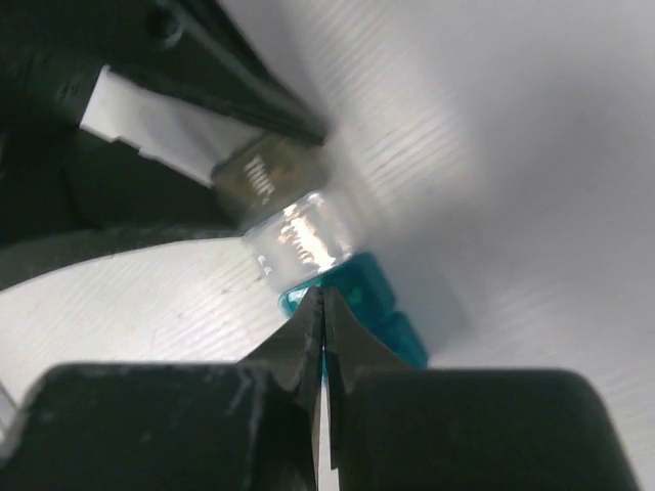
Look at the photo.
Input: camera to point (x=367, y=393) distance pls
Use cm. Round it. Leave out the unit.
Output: 3
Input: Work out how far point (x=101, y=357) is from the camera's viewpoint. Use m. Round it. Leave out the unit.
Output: 0.24
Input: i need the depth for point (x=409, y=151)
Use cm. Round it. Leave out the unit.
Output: 15
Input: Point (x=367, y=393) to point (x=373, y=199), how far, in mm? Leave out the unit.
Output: 133
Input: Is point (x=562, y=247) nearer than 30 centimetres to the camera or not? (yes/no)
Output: Yes.
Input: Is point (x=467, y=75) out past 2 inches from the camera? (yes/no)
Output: Yes.
